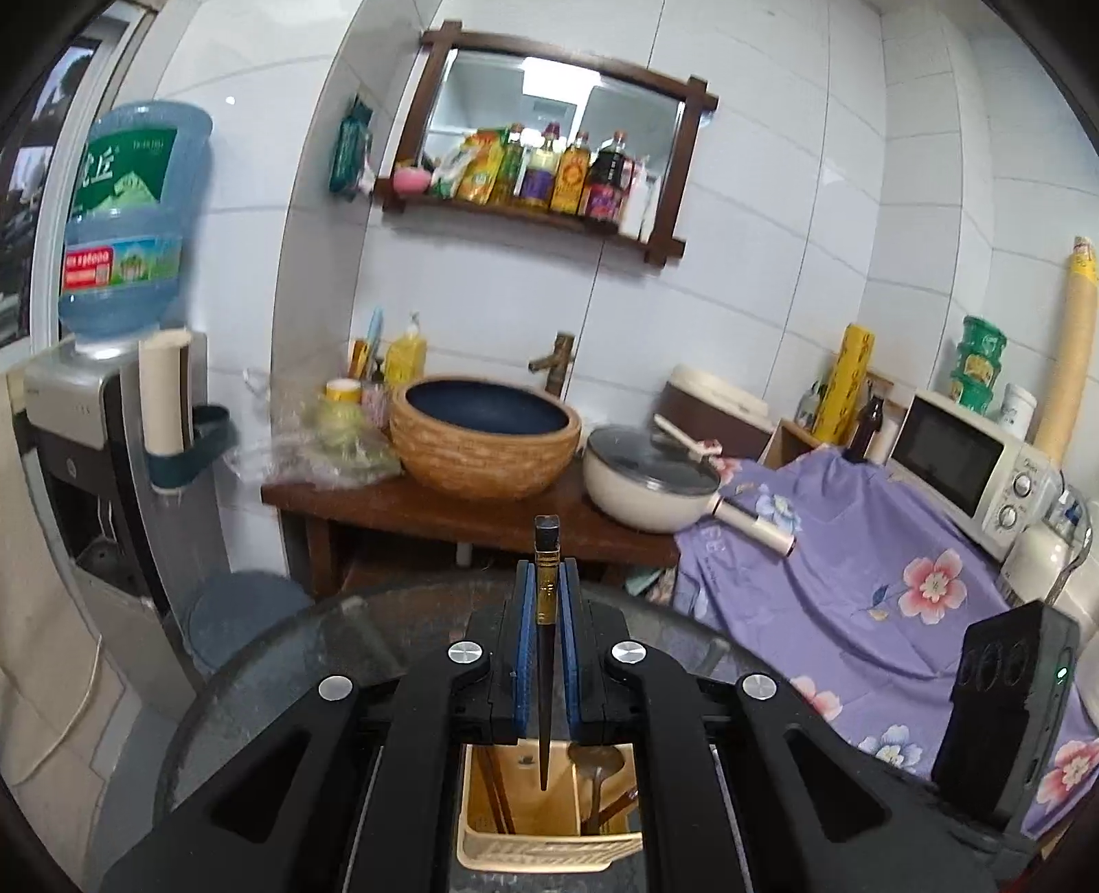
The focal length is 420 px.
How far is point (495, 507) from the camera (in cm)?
76.7
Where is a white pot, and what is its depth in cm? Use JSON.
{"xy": [653, 484], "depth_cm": 72.4}
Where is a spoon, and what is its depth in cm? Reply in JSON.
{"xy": [595, 769], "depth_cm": 22.1}
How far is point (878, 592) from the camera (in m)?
0.66
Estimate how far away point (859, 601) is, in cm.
65.7
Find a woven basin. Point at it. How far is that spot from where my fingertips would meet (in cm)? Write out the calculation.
Where the fingertips would meet: at (548, 571), depth ≈ 13.1 cm
Woven basin: at (484, 436), depth ≈ 68.0 cm
Ahead = object depth − fingertip depth = 68.0 − 13.1 = 54.9 cm
Right of the fingertips ≈ -10.5 cm
Down from the fingertips ≈ -7.7 cm
Total distance = √(ahead² + right² + down²) = √(54.9² + (-10.5)² + (-7.7)²) = 56.4 cm
